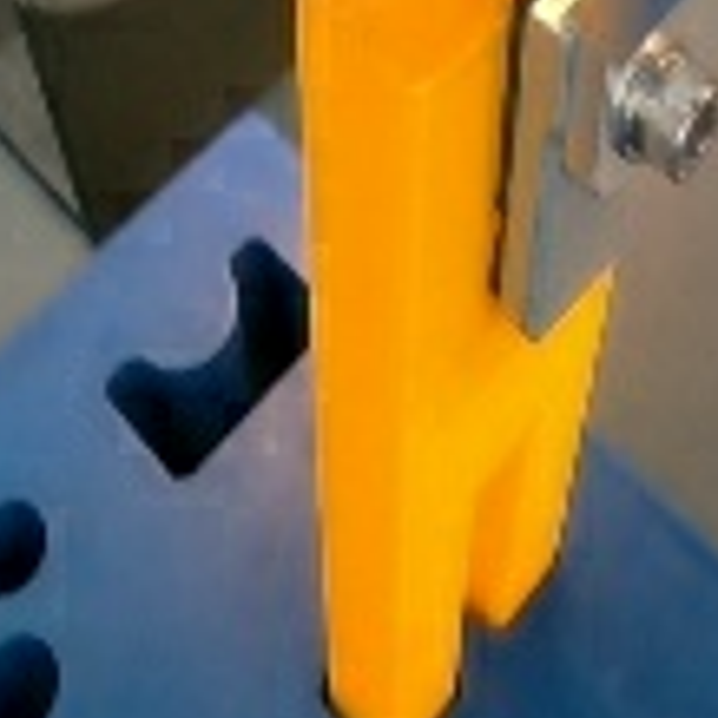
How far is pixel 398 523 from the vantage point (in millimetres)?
153

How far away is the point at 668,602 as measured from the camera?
8.63 inches

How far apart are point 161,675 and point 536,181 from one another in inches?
5.39

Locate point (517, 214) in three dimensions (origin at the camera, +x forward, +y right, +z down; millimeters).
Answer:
(121, 19, -13)

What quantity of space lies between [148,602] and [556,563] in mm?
90

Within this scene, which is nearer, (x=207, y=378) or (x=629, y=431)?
(x=207, y=378)

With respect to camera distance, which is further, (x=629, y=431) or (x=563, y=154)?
(x=629, y=431)

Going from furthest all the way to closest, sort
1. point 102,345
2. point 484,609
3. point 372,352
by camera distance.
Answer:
point 102,345, point 484,609, point 372,352

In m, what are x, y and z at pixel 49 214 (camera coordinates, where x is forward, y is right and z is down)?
(0.345, -0.101, -0.035)

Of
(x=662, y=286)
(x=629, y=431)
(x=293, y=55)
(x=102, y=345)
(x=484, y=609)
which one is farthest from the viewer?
(x=293, y=55)

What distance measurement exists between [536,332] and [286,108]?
0.805 feet

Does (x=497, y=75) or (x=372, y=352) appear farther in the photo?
(x=372, y=352)

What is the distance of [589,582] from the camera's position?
8.74 inches

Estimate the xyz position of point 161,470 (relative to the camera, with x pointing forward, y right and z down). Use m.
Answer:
(0.241, -0.045, 0.020)

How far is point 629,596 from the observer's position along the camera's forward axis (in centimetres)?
22.0

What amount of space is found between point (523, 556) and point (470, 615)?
0.022 m

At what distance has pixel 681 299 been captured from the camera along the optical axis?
31.6cm

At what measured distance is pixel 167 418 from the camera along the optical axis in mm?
266

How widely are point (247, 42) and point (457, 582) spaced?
0.207m

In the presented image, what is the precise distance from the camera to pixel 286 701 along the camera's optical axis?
8.45 inches

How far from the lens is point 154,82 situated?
0.324 metres

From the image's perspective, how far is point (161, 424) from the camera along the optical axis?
0.268 meters

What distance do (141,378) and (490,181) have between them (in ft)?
0.501
